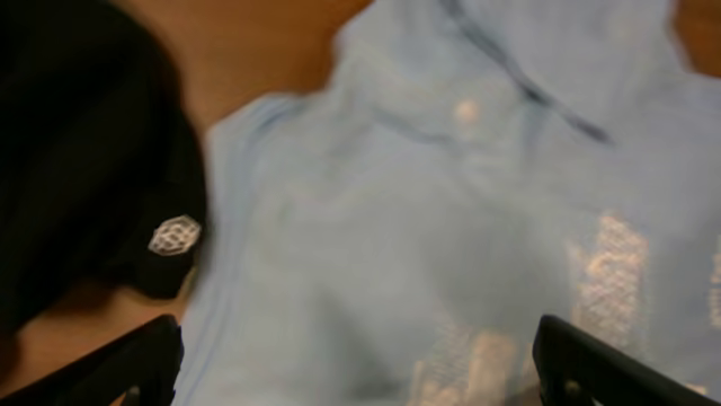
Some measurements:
In the wrist camera frame, the gripper points at the black garment at (101, 162) by going up.
The straight-line distance between the gripper tips and the blue cloth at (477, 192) is 15.1 centimetres.
The small white logo lies roughly 12.8 centimetres from the fingertips.
The side-to-side move that centers the gripper on the black garment at (101, 162) is 12.0 centimetres to the left.
Measured along the approach axis, the fingertips are short of the black garment at (101, 162) by 8.9 centimetres.
